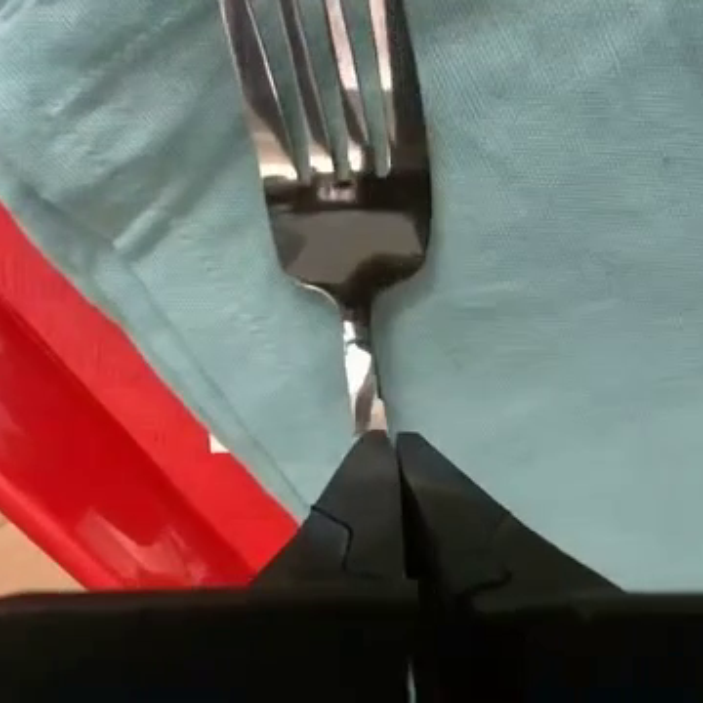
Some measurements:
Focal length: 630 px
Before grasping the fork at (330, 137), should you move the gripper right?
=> nope
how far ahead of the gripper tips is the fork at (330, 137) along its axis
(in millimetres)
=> 11 millimetres
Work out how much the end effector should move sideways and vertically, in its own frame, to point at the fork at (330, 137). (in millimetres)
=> left by 12 millimetres; up by 54 millimetres
